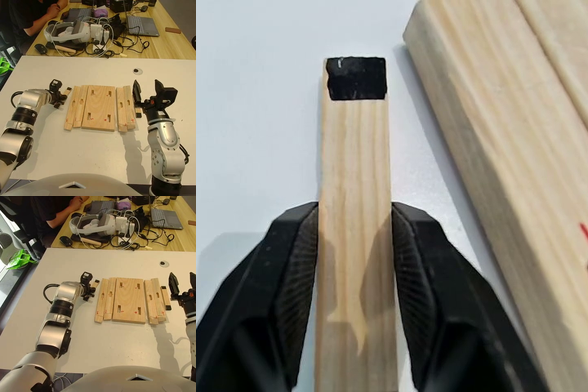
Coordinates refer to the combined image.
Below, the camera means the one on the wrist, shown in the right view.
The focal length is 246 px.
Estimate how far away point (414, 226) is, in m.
0.074
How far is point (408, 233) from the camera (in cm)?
7.4
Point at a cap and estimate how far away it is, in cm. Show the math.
Pixel: (355, 78)
Edges: (328, 79), (386, 77)
Size in pixels = √((386 - 328)² + (79 - 77)²) = 58 px
Physical size ≈ 2.4 cm
Depth = focal length × physical size / size in pixels = 246 × 2.4 / 58 = 10.2 cm
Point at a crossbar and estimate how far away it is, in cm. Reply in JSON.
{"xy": [354, 162], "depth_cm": 9.8}
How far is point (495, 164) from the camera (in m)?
0.094
